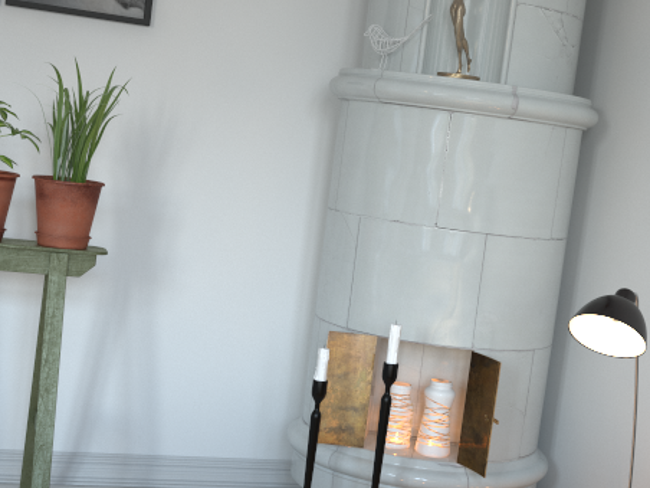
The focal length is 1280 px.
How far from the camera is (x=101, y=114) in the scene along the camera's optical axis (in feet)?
11.0

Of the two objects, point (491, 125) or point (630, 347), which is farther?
point (491, 125)

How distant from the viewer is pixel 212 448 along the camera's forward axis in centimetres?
408

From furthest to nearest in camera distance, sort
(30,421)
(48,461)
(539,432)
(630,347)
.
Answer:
1. (539,432)
2. (30,421)
3. (48,461)
4. (630,347)

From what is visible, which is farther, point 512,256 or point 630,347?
point 512,256

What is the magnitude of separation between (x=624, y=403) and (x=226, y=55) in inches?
62.5

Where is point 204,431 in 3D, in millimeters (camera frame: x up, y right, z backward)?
(-595, -381, -4068)

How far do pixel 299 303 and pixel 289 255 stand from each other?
0.52 ft

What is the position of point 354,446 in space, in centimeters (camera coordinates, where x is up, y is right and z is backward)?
(-56, 8, -350)

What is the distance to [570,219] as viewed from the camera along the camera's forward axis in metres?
3.89

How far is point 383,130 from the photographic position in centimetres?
346

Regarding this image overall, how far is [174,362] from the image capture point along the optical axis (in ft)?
13.2

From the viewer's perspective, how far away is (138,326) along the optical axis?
397 cm

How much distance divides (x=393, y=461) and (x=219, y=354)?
2.71 feet

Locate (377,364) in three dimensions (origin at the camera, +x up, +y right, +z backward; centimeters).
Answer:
(-35, 15, -368)

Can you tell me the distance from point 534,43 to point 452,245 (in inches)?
23.3

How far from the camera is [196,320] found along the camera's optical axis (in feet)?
13.2

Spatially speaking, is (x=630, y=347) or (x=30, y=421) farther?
(x=30, y=421)

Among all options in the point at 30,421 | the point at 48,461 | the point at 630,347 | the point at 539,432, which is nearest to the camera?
the point at 630,347

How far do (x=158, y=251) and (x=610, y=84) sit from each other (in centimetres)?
146

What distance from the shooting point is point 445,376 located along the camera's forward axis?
144 inches

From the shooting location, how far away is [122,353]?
3.96m

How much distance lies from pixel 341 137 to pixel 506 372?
808mm
